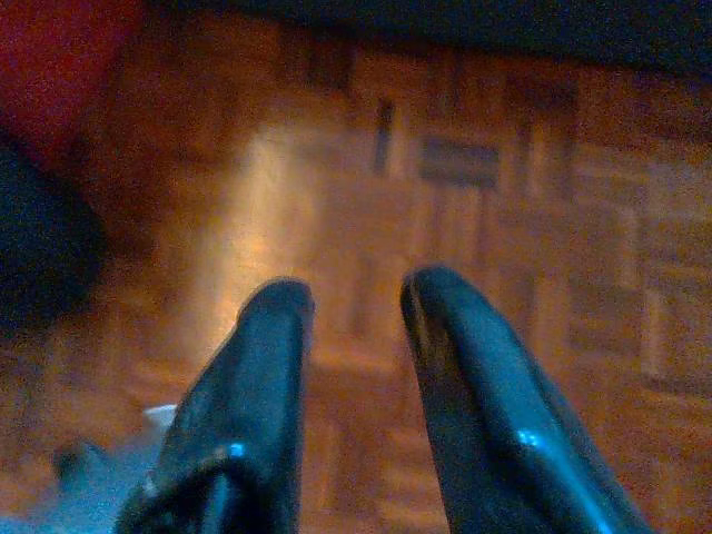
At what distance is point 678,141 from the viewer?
2.408ft

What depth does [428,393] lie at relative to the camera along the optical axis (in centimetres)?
8.1

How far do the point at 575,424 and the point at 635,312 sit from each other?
0.701m

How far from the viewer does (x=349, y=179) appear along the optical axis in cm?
64.6

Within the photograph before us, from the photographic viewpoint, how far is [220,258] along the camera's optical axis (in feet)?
2.077

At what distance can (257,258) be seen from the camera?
0.634 m

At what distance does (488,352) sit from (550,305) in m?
0.636

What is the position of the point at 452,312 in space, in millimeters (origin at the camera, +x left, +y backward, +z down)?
(-16, -72, 8)

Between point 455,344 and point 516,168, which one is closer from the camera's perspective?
point 455,344

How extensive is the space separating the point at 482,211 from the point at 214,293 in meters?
0.406

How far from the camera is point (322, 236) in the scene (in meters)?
0.635

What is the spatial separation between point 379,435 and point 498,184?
403mm

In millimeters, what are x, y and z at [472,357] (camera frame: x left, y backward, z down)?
(-17, -64, 14)

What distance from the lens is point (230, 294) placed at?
0.625m

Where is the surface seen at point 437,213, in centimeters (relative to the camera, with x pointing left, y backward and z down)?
(-12.3, -64.6, -7.2)

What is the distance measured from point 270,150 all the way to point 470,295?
0.624 meters

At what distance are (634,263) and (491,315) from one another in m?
0.711

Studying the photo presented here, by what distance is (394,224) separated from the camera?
0.641m

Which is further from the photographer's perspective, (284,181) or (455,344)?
(284,181)

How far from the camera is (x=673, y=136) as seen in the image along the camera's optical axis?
2.417 ft
